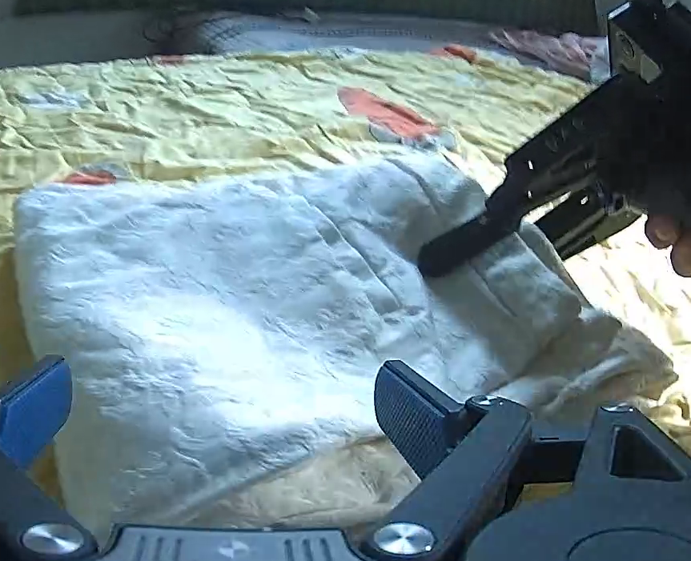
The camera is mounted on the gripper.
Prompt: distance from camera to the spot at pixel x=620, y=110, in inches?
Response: about 10.1 inches

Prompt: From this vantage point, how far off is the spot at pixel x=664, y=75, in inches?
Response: about 10.0 inches

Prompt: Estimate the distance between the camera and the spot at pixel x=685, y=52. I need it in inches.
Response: about 9.7 inches

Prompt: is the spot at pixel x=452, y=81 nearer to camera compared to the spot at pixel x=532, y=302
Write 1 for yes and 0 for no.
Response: 0

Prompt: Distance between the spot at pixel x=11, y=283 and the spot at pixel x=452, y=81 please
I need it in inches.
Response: about 28.7 inches

